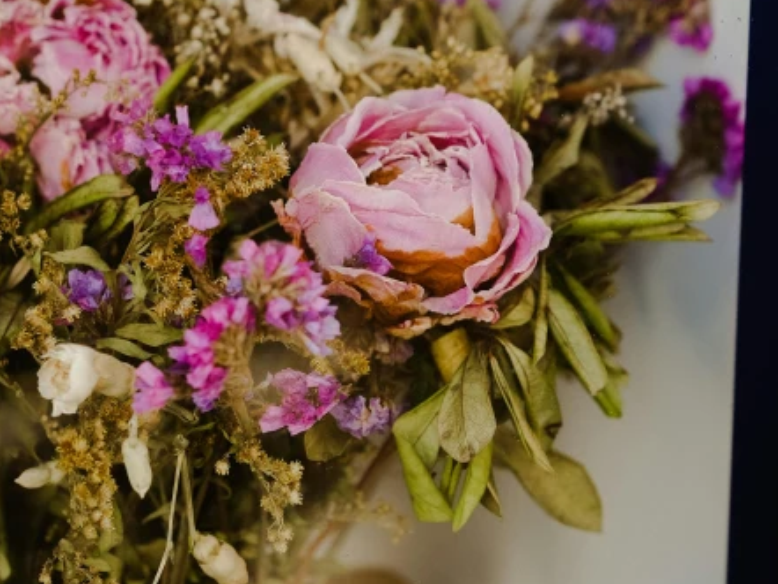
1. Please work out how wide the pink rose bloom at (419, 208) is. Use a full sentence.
In reality, the pink rose bloom at (419, 208) is 8.0 cm wide.
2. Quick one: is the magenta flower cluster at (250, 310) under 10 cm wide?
yes
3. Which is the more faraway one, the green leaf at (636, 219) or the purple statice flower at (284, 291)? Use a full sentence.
From the camera's viewpoint, the farther of the green leaf at (636, 219) and the purple statice flower at (284, 291) is the green leaf.
